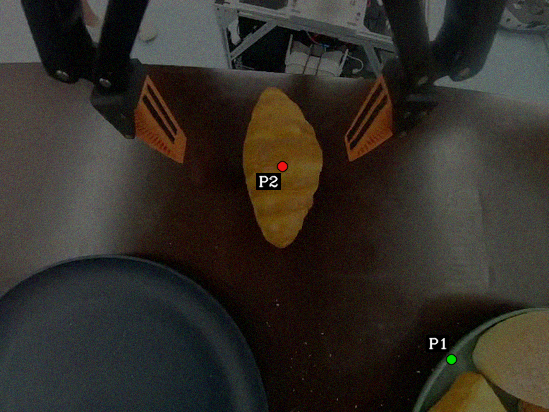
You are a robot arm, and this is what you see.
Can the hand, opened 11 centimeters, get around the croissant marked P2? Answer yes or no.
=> yes
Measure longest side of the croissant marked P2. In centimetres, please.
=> 13.6
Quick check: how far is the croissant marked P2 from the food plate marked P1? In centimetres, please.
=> 21.4
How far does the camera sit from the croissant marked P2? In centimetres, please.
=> 15.4
